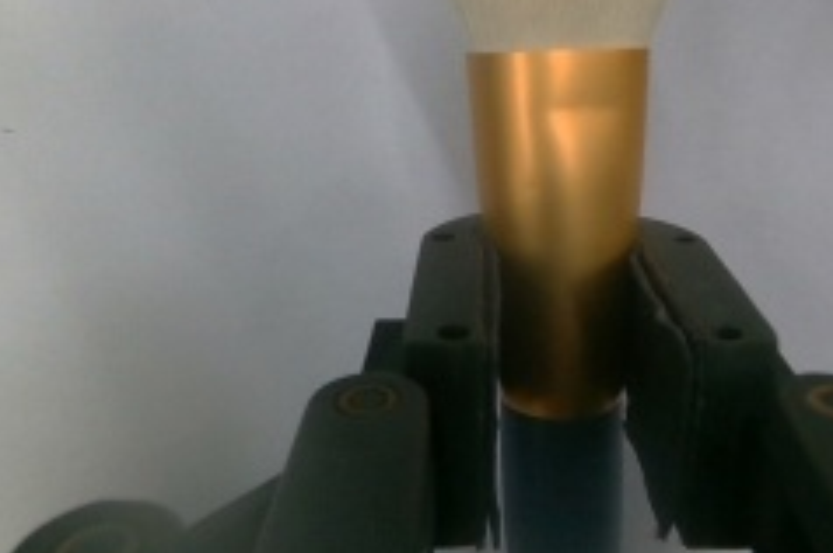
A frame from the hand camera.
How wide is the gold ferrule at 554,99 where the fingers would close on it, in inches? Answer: 0.6 in or so.
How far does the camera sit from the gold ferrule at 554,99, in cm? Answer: Depth: 7.4 cm.
